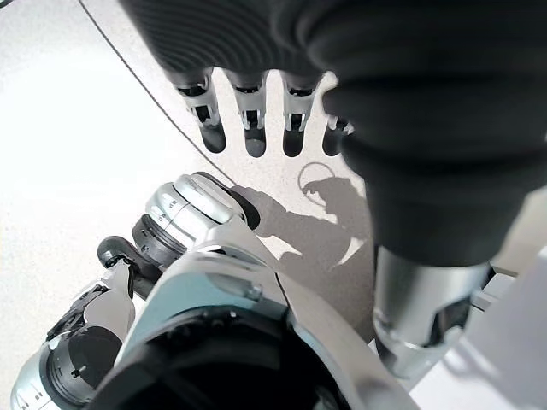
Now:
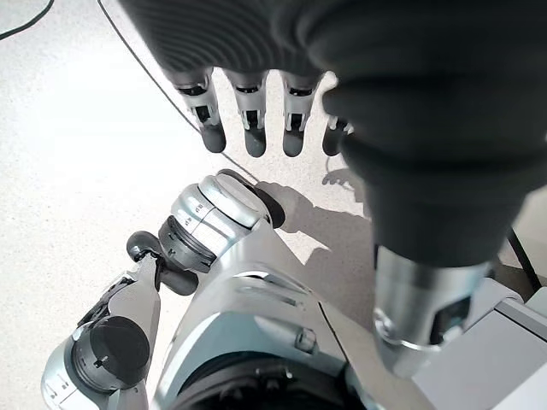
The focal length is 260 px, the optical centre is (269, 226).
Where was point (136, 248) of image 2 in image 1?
[108, 253]
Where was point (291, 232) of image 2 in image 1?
[266, 236]
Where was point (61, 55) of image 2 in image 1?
[26, 57]
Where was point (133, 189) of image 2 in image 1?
[103, 194]
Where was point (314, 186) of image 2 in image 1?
[288, 191]
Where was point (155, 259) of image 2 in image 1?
[128, 265]
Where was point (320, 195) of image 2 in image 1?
[294, 200]
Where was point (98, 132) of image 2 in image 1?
[65, 136]
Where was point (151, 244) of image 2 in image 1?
[124, 250]
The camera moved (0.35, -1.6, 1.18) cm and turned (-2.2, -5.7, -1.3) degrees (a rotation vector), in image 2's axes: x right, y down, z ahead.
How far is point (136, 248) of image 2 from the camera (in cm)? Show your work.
Same point in image 1: (108, 253)
Lens distortion: small
Without the rotation = (108, 253) rotated by (2.2, 5.7, 1.3) degrees = (142, 239)
Parallax in y = 239 - 248 = -9 px, too small to triangulate
Estimated depth ≈ 57.5 cm
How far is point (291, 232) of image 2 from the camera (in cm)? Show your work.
Same point in image 1: (266, 236)
Lens distortion: small
Without the rotation = (266, 236) rotated by (2.2, 5.7, 1.3) degrees = (292, 226)
Parallax in y = 226 - 232 = -6 px, too small to triangulate
Estimated depth ≈ 69.4 cm
